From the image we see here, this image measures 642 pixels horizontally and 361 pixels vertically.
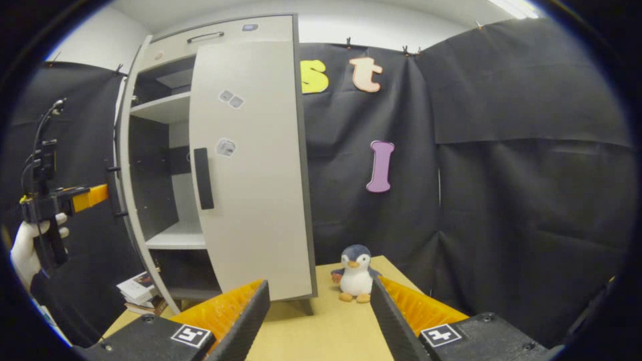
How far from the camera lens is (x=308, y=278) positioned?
0.540m

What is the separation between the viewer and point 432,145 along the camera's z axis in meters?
1.076

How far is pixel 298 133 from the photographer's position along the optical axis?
489 millimetres

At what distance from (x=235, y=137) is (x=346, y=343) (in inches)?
27.49

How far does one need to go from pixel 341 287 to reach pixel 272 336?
13.60 inches

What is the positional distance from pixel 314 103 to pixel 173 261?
996mm

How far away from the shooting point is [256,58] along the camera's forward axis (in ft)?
1.448

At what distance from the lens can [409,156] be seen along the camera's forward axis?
1.080 meters

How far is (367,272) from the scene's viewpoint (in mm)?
708

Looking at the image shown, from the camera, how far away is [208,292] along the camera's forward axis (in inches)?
19.95

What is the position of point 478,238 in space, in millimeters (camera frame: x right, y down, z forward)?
(831, 324, 859)

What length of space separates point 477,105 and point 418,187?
23.85 inches

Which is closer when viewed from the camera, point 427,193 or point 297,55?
point 297,55

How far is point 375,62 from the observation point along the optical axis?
102.3cm

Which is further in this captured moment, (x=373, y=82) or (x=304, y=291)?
(x=373, y=82)

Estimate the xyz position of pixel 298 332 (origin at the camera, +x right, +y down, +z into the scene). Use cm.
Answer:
(-6.7, 52.9, 49.8)
